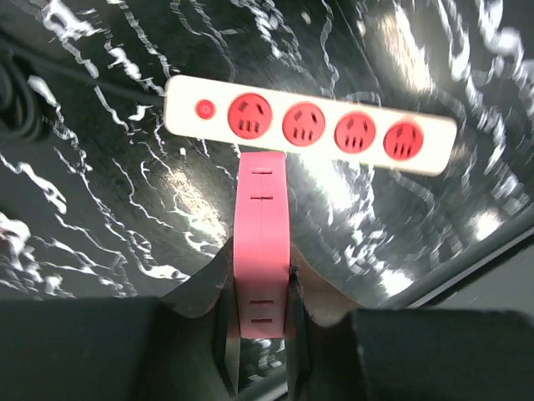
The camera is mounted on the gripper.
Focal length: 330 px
Prompt: Using a depth slice that isolates whichever of the pink adapter and the cream power strip is nearer, would the slice exclude the cream power strip?
Response: yes

Prompt: If you crop this photo a little at a time from the bottom edge, which of the cream power strip or the pink adapter gets cut off first?
Response: the pink adapter

Prompt: If a camera's view just spans the cream power strip, would the pink adapter at that same distance fit inside it too?
Response: yes

Prompt: If this photo were converted to a disparity image with closer points shown lighter, which would be darker, the pink adapter or the cream power strip?
Response: the cream power strip

Prompt: If each had a box made to fit it snugly and you swapped their boxes, which would rattle around loosely, the pink adapter or the cream power strip?
Response: the pink adapter

Prompt: Rotate this image 180 degrees: would the cream power strip then appear higher than the pink adapter?
Response: no

